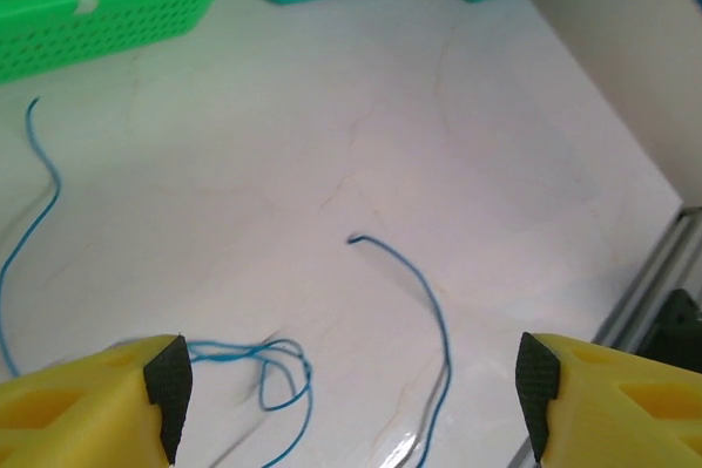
Prompt: Tell me how far into the scene the green basket at (92, 1) sits, measured from the camera. Report lengths in centimetres. Leave out the unit.
Response: 20.0

Prompt: In the wrist camera's image, what's the vertical gap between the green basket at (92, 1) and the gripper's pointing direction, in centimetres? Leave out the unit. Use signs: + is down.
Response: -5.8

Prompt: I need to line up with the green basket at (92, 1). How far sideways, in centimetres? Leave out the unit. Positive means right.
Response: -11.4

